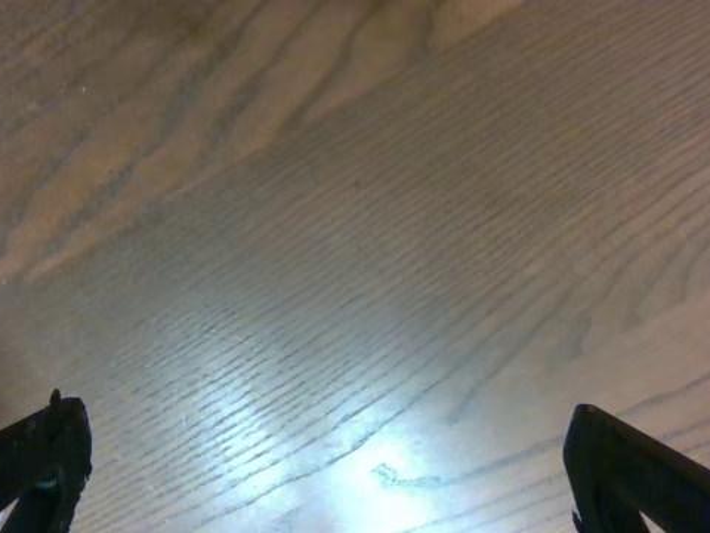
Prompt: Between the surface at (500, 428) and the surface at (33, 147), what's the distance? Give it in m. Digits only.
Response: 0.274

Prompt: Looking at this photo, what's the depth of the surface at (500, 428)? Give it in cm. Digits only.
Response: 26.7

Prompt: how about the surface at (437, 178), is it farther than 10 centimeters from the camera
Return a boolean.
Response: True

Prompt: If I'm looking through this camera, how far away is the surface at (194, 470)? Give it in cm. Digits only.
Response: 25.1

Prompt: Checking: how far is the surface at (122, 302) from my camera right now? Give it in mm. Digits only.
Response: 228

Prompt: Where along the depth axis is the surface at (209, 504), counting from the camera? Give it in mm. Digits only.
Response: 257

